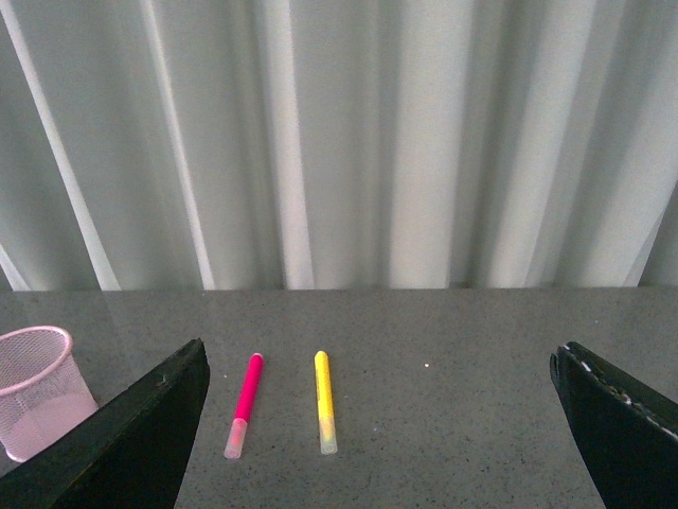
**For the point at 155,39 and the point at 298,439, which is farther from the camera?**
the point at 155,39

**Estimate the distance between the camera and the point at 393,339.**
546 mm

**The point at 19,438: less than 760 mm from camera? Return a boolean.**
true

